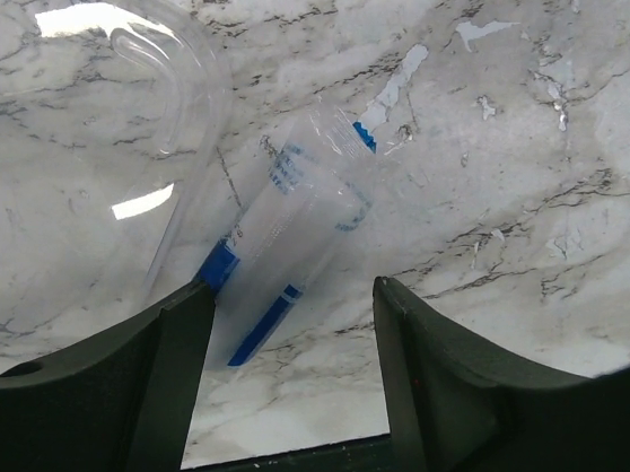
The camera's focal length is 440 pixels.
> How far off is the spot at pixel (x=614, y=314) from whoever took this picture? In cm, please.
approx. 19.5 cm
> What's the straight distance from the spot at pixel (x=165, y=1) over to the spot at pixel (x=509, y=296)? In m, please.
approx. 0.171 m
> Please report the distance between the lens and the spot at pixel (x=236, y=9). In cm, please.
approx. 13.8 cm
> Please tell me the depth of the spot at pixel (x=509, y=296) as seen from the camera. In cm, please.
approx. 18.8 cm
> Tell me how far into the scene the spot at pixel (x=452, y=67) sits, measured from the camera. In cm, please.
approx. 14.8 cm
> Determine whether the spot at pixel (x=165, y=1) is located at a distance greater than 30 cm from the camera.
no
